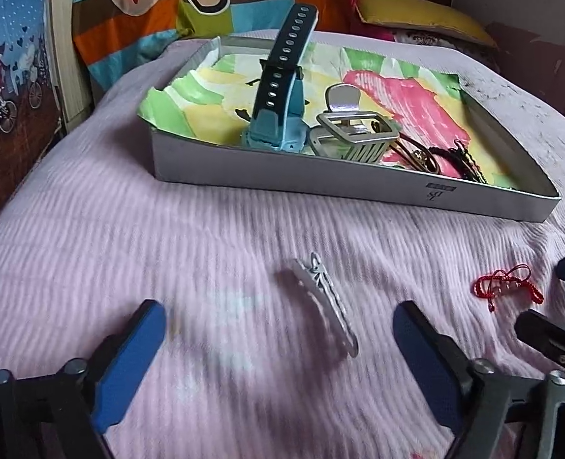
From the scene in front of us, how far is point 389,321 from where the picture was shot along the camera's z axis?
0.138 metres

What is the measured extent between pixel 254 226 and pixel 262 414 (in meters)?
0.099

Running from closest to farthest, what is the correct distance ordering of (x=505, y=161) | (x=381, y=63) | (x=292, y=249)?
1. (x=292, y=249)
2. (x=505, y=161)
3. (x=381, y=63)

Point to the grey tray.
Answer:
(347, 180)

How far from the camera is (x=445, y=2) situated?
1197 mm

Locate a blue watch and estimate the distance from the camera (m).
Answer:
(276, 108), 0.167 m

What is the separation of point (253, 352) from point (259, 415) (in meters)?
0.026

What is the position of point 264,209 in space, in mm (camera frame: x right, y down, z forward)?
(-11, -11, 174)

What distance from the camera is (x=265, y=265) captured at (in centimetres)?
15.1

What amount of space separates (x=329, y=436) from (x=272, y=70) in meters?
0.181

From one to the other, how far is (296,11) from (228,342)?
186 millimetres

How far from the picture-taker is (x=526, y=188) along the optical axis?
0.239 m

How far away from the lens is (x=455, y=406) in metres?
0.059

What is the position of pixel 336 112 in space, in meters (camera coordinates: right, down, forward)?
(0.039, -0.083, 0.201)

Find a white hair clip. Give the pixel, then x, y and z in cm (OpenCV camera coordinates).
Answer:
[326, 304], at (2.1, 3.5, 13.9)

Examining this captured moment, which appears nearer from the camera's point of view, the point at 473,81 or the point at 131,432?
the point at 131,432

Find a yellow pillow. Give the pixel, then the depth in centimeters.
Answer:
(421, 13), 91.5 centimeters

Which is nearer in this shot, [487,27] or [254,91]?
[254,91]

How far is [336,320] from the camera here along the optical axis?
0.436 ft

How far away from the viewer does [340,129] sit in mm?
195

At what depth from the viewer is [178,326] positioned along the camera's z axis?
11.1 cm
